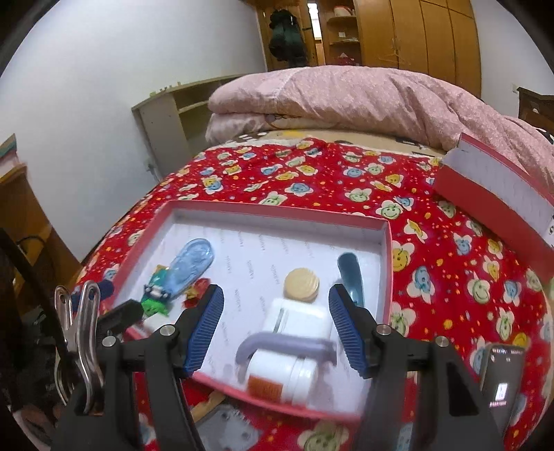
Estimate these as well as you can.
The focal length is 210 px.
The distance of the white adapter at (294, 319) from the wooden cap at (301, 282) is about 4 cm.
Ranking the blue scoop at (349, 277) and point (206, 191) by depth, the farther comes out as point (206, 191).
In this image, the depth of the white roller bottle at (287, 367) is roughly 12 cm.
